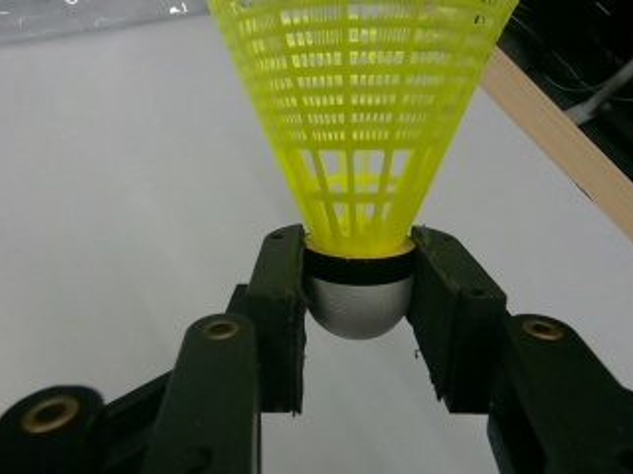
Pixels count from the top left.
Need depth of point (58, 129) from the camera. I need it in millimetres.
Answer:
That's 229 mm.
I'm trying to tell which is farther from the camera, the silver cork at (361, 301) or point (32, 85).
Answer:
That's point (32, 85).
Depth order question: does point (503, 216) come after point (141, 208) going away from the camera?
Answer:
yes
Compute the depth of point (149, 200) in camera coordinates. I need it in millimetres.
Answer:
It's roughly 223 mm from the lens.
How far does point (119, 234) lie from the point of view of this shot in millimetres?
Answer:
I'd say 210 mm.
